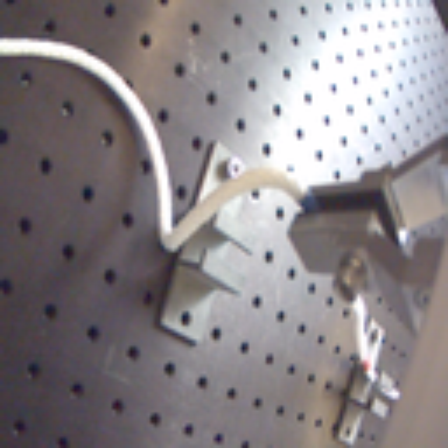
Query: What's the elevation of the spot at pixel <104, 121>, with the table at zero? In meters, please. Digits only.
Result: 0.000
